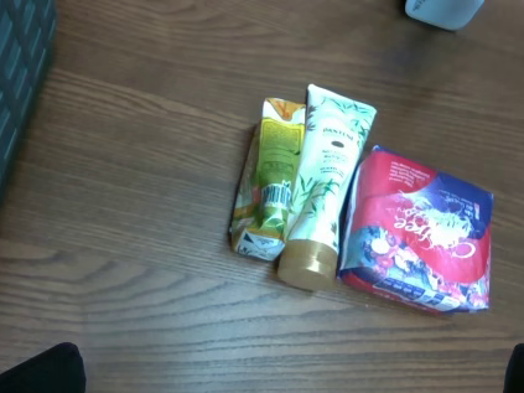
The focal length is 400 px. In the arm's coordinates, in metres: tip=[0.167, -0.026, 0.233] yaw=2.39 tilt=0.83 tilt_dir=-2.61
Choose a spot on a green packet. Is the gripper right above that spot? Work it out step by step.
Green packet: at (259, 218)
Where the gripper would land: (194, 362)
Offset right in the image ≈ 0.036 m
Offset up in the image ≈ 0.105 m
Image right, in the arm's axes = (cos(yaw), sin(yaw)) = (cos(2.39), sin(2.39)) = (-0.731, 0.683)
Image up, in the arm's axes = (-sin(yaw), cos(yaw)) = (-0.683, -0.731)
Move = offset right × image right + offset up × image up = 0.036 × (-0.731, 0.683) + 0.105 × (-0.683, -0.731) = (-0.098, -0.052) m
New position = tip + move = (0.167, -0.026) + (-0.098, -0.052) = (0.069, -0.078) m
Distance to move = √((-0.098)² + (-0.052)²) = 0.111 m
Lined up (within 0.02 m)? 0.111 ≥ 0.02, so no
